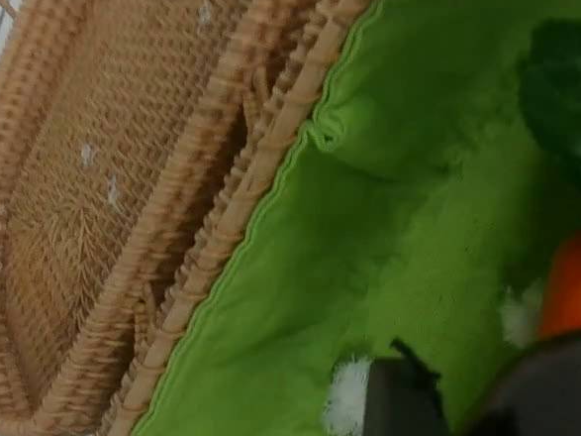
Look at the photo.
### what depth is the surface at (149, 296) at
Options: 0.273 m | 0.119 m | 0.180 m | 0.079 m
0.273 m

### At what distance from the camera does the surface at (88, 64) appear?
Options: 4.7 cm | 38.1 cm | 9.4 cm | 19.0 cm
38.1 cm

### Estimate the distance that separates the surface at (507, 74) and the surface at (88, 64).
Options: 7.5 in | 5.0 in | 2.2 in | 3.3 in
7.5 in

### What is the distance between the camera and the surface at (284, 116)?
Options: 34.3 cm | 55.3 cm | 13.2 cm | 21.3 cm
21.3 cm

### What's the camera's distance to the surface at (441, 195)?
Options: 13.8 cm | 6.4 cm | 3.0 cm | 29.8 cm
29.8 cm

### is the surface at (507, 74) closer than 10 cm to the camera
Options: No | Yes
No

